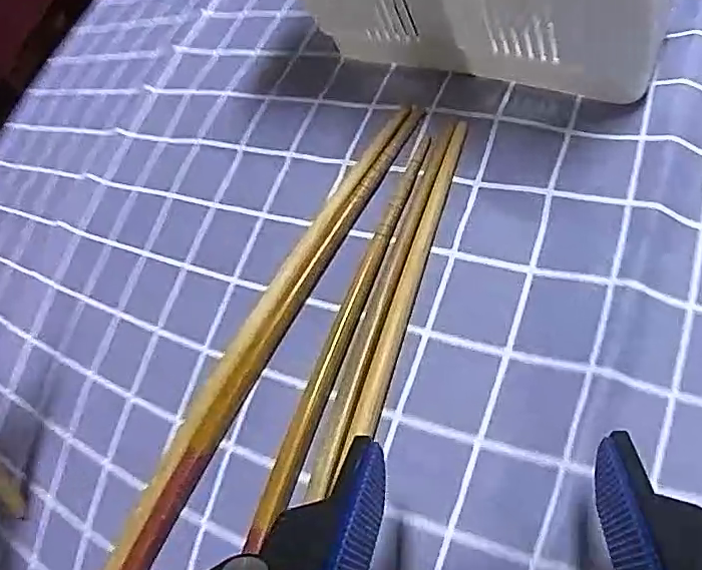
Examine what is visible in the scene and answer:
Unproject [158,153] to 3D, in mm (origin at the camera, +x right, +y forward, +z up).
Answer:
(-93, 280, 61)

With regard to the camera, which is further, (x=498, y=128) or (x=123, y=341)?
(x=123, y=341)

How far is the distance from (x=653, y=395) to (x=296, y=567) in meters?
0.115

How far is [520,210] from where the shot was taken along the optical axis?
0.194 meters

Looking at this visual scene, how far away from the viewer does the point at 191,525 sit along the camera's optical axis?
194 mm

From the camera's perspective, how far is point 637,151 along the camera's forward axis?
18.6 centimetres

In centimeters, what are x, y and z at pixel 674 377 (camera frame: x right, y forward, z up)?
(8.9, 15.3, -2.6)

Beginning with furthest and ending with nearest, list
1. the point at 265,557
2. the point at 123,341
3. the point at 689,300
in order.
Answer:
the point at 123,341, the point at 689,300, the point at 265,557

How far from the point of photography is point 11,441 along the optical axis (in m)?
0.246

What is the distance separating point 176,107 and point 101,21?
0.158 metres

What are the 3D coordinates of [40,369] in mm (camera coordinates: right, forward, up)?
(-143, 254, -36)

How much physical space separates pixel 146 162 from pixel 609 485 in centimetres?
24.8

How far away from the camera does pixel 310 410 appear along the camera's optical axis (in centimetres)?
18.8

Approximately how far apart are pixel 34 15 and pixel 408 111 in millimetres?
1332

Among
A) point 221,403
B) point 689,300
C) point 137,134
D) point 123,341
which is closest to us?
point 689,300

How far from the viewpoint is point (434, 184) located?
8.23 inches

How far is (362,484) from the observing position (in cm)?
10.7

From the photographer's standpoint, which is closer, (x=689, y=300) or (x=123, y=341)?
(x=689, y=300)

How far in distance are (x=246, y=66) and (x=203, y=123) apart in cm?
3.6

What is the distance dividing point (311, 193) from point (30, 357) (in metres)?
0.155

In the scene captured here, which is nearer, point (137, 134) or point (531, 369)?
point (531, 369)

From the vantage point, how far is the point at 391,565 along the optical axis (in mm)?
163

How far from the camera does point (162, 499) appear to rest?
0.198 m
